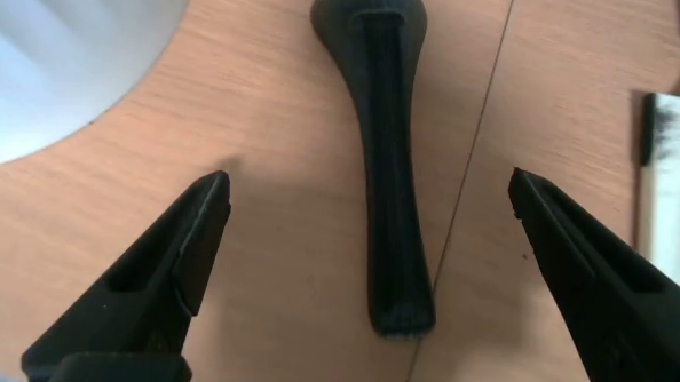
Given 200mm, is the spot at (498, 205) nearer the camera than that? Return a boolean.

true

Estimate depth: the black spoon at (388, 156).

142mm

Of the spot at (65, 344) and the spot at (398, 295), which has the smaller depth?

the spot at (65, 344)

If you stretched a string from the spot at (398, 295) straight to the black spoon at (388, 156), how long would it be?

51mm

Is distance camera to the spot at (275, 301) smaller than 70mm? Return a boolean.

false

